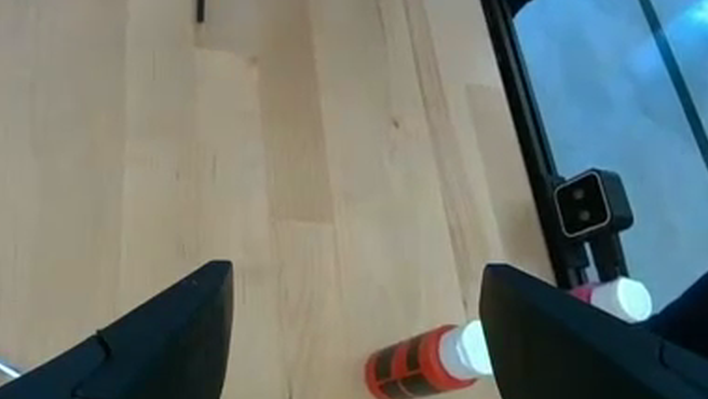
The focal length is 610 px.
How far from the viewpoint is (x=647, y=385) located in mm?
67

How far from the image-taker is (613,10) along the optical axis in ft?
7.80

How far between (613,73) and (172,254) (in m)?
2.14

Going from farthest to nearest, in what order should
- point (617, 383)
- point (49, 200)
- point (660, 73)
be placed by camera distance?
point (660, 73)
point (49, 200)
point (617, 383)

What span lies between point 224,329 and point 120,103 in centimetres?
32.1

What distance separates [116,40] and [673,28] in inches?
103.42

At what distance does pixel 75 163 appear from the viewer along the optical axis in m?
0.35

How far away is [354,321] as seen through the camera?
39.4cm

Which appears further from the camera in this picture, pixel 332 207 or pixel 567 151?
pixel 567 151

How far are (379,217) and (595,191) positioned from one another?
16.9 centimetres

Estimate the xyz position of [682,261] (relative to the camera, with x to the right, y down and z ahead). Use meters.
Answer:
(0.996, 0.189, 1.932)

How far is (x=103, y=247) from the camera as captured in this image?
0.34 metres

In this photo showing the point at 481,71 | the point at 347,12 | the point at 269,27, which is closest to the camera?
the point at 269,27

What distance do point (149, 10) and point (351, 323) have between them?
10.23 inches

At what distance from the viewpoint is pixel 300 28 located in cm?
47.4

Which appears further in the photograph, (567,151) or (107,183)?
(567,151)

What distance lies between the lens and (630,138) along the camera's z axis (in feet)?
6.79

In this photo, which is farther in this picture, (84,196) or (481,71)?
(481,71)

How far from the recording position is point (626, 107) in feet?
7.01

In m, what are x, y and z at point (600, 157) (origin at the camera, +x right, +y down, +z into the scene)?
(0.765, -0.133, 1.955)

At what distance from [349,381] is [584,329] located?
0.31 meters

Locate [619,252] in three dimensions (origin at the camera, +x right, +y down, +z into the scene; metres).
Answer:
(0.195, 0.039, 0.467)

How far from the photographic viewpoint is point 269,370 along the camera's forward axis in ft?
1.17
